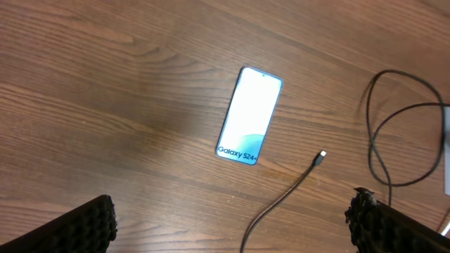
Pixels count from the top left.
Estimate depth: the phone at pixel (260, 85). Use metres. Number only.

0.386

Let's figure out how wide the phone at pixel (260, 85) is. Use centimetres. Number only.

7.4

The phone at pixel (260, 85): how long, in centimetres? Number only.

15.8

